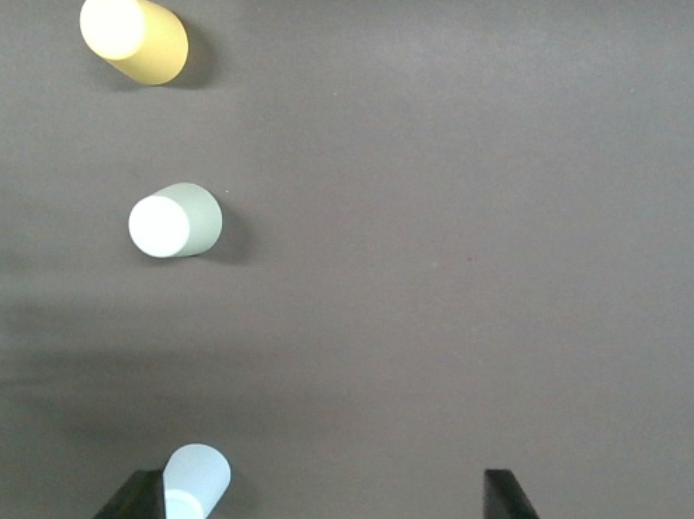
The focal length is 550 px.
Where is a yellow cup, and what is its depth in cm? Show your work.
Location: (128, 30)
Edge pixels: (82, 10), (184, 61)
Apparent size = sqrt((184 - 82)^2 + (61 - 10)^2) = 114 px
Actual size ≈ 10.1 cm
Distance = focal length * actual size / apparent size = 550 * 10.1 / 114 = 48.7 cm
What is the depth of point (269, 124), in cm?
55.0
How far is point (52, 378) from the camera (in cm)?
61.7
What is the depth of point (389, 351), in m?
0.604
